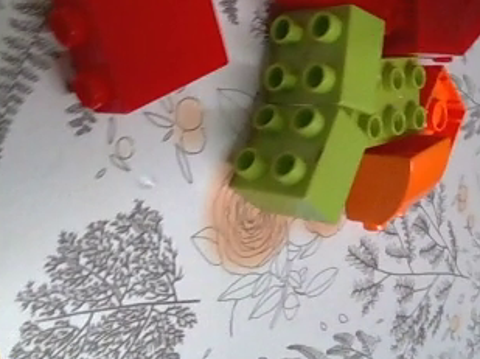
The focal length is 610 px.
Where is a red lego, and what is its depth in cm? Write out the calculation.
Pixel: (142, 36)
Edges: (72, 58), (214, 17)
Apparent size = sqrt((214 - 72)^2 + (58 - 17)^2) = 148 px
Physical size ≈ 3.9 cm
Distance from the camera = focal length * physical size / apparent size = 610 * 3.9 / 148 = 16.1 cm
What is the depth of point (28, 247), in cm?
14.7
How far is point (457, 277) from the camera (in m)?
0.321
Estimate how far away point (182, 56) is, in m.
0.158
